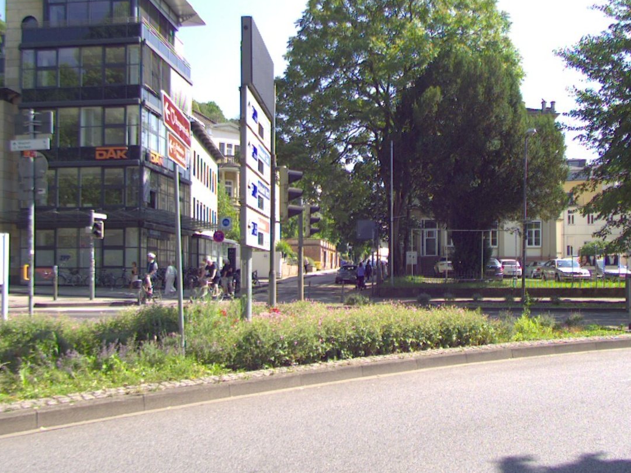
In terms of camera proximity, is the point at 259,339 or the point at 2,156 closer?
the point at 259,339

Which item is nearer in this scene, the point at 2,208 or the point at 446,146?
the point at 446,146

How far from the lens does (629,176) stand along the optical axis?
23.6 metres

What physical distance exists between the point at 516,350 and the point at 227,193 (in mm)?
55514

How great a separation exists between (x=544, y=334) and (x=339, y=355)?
14.4ft

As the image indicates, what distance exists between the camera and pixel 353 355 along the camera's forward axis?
8.26m

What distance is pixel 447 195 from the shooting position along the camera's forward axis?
32.5 m

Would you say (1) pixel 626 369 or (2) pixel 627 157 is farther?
(2) pixel 627 157

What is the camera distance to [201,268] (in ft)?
90.3

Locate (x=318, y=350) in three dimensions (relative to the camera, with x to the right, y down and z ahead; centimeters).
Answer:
(4, 151, 796)

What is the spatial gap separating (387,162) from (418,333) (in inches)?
955

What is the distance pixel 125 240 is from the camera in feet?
107

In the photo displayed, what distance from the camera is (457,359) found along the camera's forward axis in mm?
8600

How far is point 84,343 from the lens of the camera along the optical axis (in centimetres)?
785

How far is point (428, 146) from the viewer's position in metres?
27.5

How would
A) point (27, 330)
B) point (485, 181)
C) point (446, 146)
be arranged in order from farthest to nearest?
point (485, 181)
point (446, 146)
point (27, 330)

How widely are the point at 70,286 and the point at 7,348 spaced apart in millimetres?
25314

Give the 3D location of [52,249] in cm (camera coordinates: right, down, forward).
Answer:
(-1477, 75, 3317)

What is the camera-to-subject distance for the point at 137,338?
9.47 metres

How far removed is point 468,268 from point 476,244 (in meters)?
1.34

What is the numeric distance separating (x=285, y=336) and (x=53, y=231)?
29259 mm

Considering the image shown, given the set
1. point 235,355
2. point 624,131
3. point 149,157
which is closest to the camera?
point 235,355

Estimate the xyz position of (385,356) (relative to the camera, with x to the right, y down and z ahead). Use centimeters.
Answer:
(102, 168, 831)
